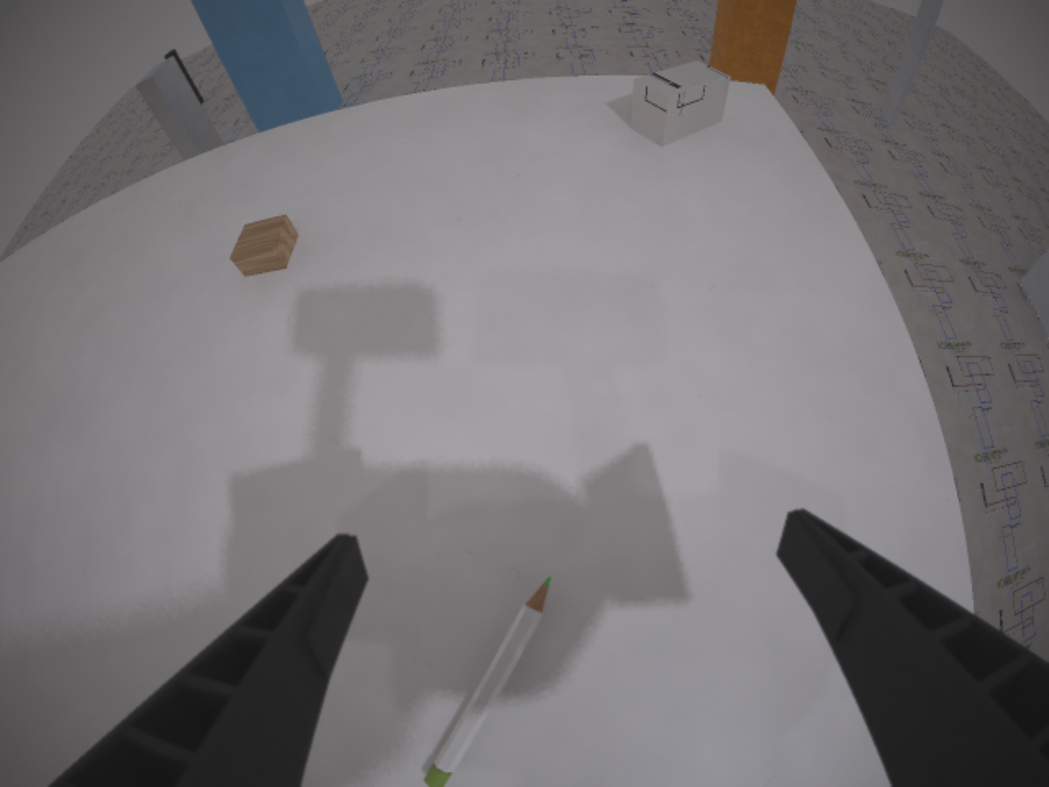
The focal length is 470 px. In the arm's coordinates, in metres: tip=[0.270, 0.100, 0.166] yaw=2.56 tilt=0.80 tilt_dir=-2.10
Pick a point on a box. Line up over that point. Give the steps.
Box: at (679, 102)
Going straight down, the gripper lands at: (576, 574)
Offset right in the image ~ 0.093 m
Offset up in the image ~ 0.267 m
Image right, in the arm's axes = (cos(yaw), sin(yaw)) = (cos(2.56), sin(2.56)) = (-0.836, 0.549)
Image up, in the arm's axes = (-sin(yaw), cos(yaw)) = (-0.549, -0.836)
Move = offset right * image right + offset up * image up = 0.093 * (-0.836, 0.549) + 0.267 * (-0.549, -0.836) = (-0.224, -0.172) m
Goal = tip + move = (0.270, 0.100) + (-0.224, -0.172) = (0.046, -0.072) m
Distance to move = sqrt((-0.224)**2 + (-0.172)**2) = 0.282 m
Lined up before the move (within 0.02 m)? 0.282 >= 0.02, so no
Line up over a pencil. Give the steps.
Pencil: at (489, 689)
Going straight down, the gripper lands at: (576, 574)
Offset right in the image ~ -0.035 m
Offset up in the image ~ -0.045 m
Image right, in the arm's axes = (cos(yaw), sin(yaw)) = (cos(2.56), sin(2.56)) = (-0.836, 0.549)
Image up, in the arm's axes = (-sin(yaw), cos(yaw)) = (-0.549, -0.836)
Move = offset right * image right + offset up * image up = -0.035 * (-0.836, 0.549) + (-0.045) * (-0.549, -0.836) = (0.054, 0.018) m
Goal = tip + move = (0.270, 0.100) + (0.054, 0.018) = (0.324, 0.118) m
Distance to move = sqrt(0.054**2 + 0.018**2) = 0.057 m
Lined up before the move (within 0.02 m)? 0.057 >= 0.02, so no
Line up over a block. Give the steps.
Block: at (264, 246)
Going straight down, the gripper lands at: (576, 574)
Offset right in the image ~ -0.174 m
Offset up in the image ~ 0.185 m
Image right, in the arm's axes = (cos(yaw), sin(yaw)) = (cos(2.56), sin(2.56)) = (-0.836, 0.549)
Image up, in the arm's axes = (-sin(yaw), cos(yaw)) = (-0.549, -0.836)
Move = offset right * image right + offset up * image up = -0.174 * (-0.836, 0.549) + 0.185 * (-0.549, -0.836) = (0.044, -0.250) m
Goal = tip + move = (0.270, 0.100) + (0.044, -0.250) = (0.314, -0.150) m
Distance to move = sqrt(0.044**2 + (-0.250)**2) = 0.254 m
Lined up before the move (within 0.02 m)? 0.254 >= 0.02, so no
